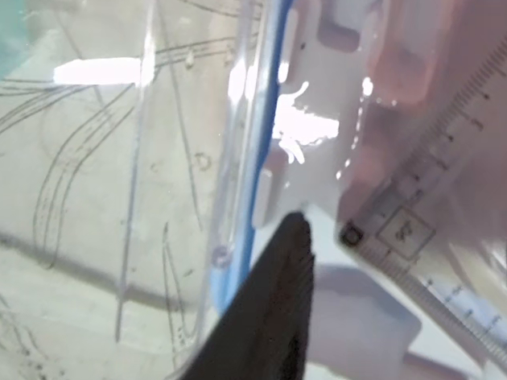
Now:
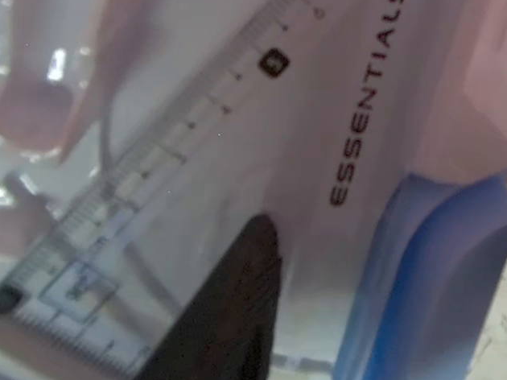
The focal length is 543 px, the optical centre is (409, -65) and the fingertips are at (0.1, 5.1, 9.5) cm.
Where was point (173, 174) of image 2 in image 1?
[473, 138]
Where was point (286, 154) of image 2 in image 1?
out of view
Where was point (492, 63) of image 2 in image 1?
out of view
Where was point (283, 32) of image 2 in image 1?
out of view
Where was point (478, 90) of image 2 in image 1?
out of view
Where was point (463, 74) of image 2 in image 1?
out of view
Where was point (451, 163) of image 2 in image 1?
out of view
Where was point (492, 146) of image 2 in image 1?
out of view
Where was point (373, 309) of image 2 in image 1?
out of view
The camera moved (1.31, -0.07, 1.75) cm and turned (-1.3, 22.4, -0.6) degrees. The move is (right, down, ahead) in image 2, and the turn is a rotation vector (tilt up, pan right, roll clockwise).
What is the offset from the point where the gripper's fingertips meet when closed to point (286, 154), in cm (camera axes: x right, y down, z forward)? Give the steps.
Match in image 1: out of view, so can't triangulate
Estimated depth ≈ 10.2 cm
Right of the camera ≈ -2.3 cm
Down from the camera ≈ 3.8 cm
From the fingertips = (right, down, depth) − fingertips = (-2.3, 3.8, 10.2) − (0.1, 5.1, 9.5) = (-2.4, -1.3, 0.7) cm
Would closing now pinch that exact spot? maybe
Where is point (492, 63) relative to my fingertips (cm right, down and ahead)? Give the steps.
Match in image 1: out of view, so can't triangulate
Estimated depth ≈ 9.1 cm
Right of the camera ≈ 1.4 cm
Down from the camera ≈ 2.0 cm
From the fingertips = (right, down, depth) − fingertips = (1.4, 2.0, 9.1) − (0.1, 5.1, 9.5) = (1.3, -3.1, -0.4) cm
Would closing now pinch that exact spot? no
